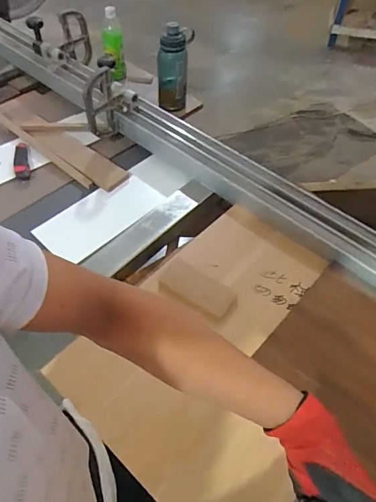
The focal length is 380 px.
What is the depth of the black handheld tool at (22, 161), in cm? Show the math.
Edges: (19, 142), (23, 180)
Physical size parallel to the image plane: about 10.7 cm
Apparent size = sqrt((23 - 19)^2 + (180 - 142)^2) = 38 px
Depth = focal length * physical size / apparent size = 380 * 10.7 / 38 = 107.0 cm
